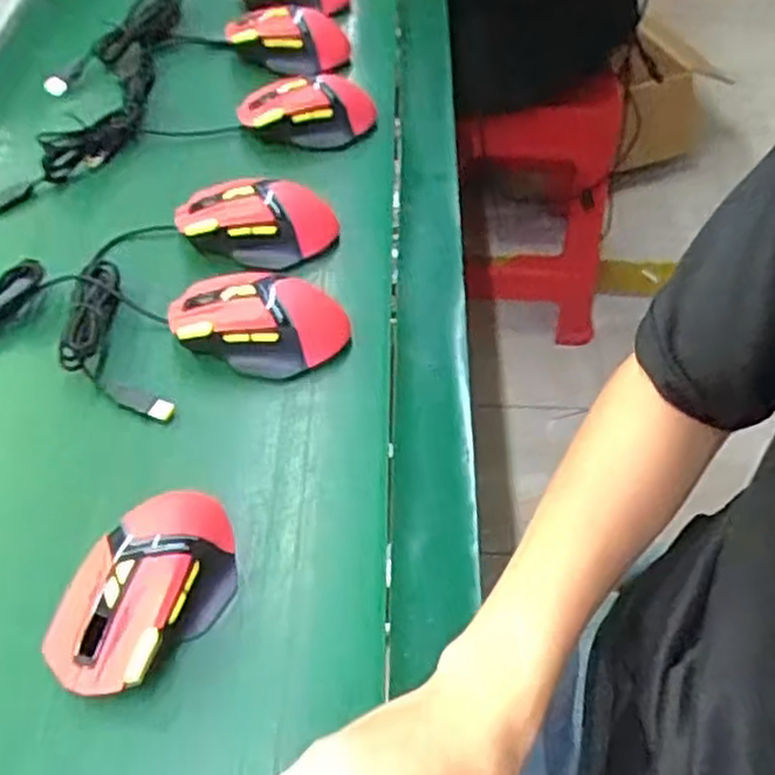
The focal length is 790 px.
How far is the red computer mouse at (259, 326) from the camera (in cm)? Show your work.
Edges: (167, 312), (352, 339)
Physical size ≈ 12.8 cm
Size in the image = sqrt((352 - 167)^2 + (339 - 312)^2) = 187 px
Depth = focal length * physical size / size in the image = 790 * 12.8 / 187 = 54.1 cm
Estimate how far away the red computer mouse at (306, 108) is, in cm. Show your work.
Edges: (236, 112), (377, 112)
Physical size ≈ 12.5 cm
Size in the image = 377 - 236 = 141 px
Depth = focal length * physical size / size in the image = 790 * 12.5 / 141 = 70.0 cm
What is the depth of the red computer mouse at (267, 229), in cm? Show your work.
Edges: (174, 217), (340, 229)
Physical size ≈ 12.7 cm
Size in the image = sqrt((340 - 174)^2 + (229 - 217)^2) = 166 px
Depth = focal length * physical size / size in the image = 790 * 12.7 / 166 = 60.4 cm
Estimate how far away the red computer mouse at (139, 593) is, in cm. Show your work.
Edges: (54, 677), (226, 512)
Physical size ≈ 12.8 cm
Size in the image = sqrt((226 - 54)^2 + (677 - 512)^2) = 238 px
Depth = focal length * physical size / size in the image = 790 * 12.8 / 238 = 42.5 cm
